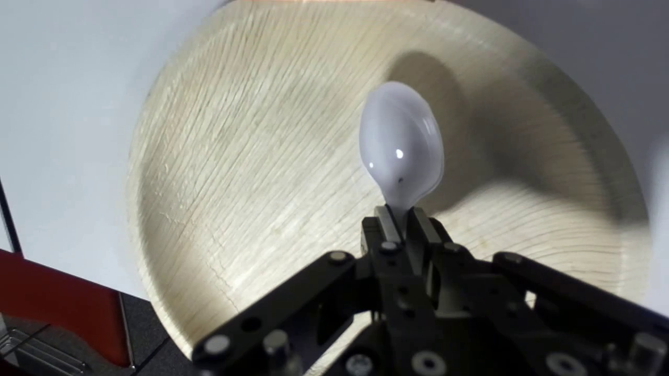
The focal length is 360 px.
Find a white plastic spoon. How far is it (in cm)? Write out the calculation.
Position in the image: (401, 138)
Opposite edges: (371, 92), (430, 192)
Size in pixels = sqrt((430 - 371)^2 + (192 - 92)^2) = 116 px
True size: about 5.3 cm
Depth = focal length * true size / size in pixels = 360 * 5.3 / 116 = 16.4 cm
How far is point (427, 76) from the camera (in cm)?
15.3
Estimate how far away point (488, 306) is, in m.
0.089
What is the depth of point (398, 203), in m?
0.168
